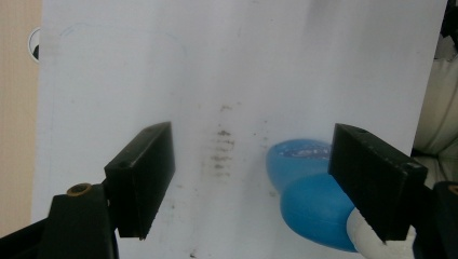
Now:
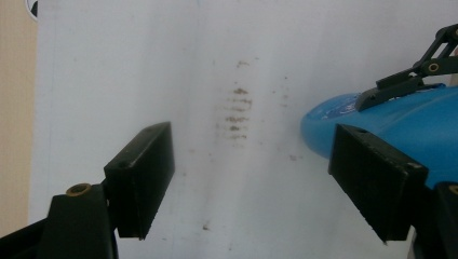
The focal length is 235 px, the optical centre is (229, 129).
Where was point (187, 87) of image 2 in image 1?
[175, 129]
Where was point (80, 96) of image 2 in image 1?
[77, 134]
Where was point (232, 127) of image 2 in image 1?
[217, 166]
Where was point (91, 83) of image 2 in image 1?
[87, 123]
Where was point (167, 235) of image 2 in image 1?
out of view
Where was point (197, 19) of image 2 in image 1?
[184, 67]
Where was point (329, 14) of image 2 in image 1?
[306, 64]
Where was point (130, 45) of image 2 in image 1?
[122, 89]
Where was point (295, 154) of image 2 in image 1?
[274, 191]
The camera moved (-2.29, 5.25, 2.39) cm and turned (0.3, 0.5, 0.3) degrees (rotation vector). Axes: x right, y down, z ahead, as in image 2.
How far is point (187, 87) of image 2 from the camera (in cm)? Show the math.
Same point in image 1: (175, 129)
Lens distortion: small
Without the rotation = (175, 129) rotated by (-0.3, -0.5, -0.3) degrees = (173, 131)
Shift in y = 131 - 87 = 44 px
Pixels from centre = 131 - 129 = 2 px
Depth = (focal length * move down - pixels from centre * move ahead) / shift = (235 * 5.25 - 2 * 2.39) / 44 = (1233.75 - 4.78) / 44 = 1228.97 / 44 = 27.9 cm
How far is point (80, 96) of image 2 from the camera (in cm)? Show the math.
Same point in image 1: (77, 134)
Lens distortion: small
Without the rotation = (77, 134) rotated by (-0.3, -0.5, -0.3) degrees = (74, 136)
Shift in y = 136 - 96 = 40 px
Pixels from centre = 136 - 129 = 7 px
Depth = (focal length * move down - pixels from centre * move ahead) / shift = (235 * 5.25 - 7 * 2.39) / 40 = (1233.75 - 16.73) / 40 = 1217.02 / 40 = 30.4 cm
